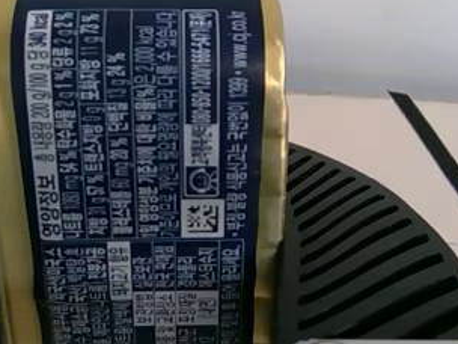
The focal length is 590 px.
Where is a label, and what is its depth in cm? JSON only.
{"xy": [137, 77], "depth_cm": 8.6}
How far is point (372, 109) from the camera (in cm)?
51.7
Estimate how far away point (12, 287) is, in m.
0.095
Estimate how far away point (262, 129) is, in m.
0.089
